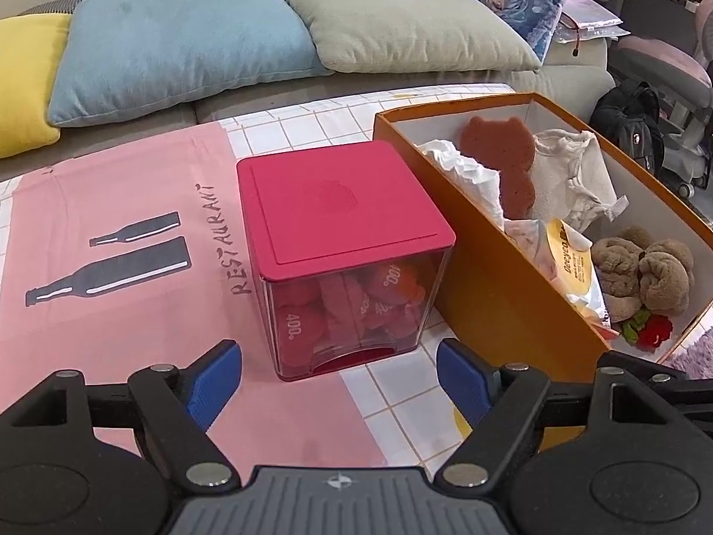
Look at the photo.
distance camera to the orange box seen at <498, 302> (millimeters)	282
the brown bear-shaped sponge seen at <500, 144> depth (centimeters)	39.0
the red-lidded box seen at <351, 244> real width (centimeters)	11.9
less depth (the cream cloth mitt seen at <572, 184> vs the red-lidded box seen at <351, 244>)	red-lidded box
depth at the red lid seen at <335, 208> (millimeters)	269
